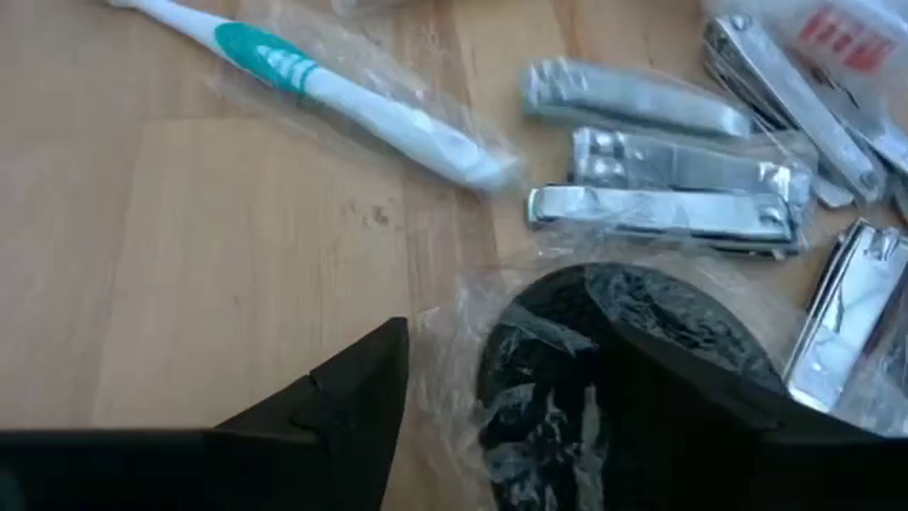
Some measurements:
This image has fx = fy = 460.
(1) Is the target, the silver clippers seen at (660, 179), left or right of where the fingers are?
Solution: right
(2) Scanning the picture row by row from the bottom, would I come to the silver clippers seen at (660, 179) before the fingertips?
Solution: no
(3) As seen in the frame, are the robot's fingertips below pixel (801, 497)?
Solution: no
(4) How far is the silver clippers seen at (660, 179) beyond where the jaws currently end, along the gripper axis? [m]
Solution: 0.022
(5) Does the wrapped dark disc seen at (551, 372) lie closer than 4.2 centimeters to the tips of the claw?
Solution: yes
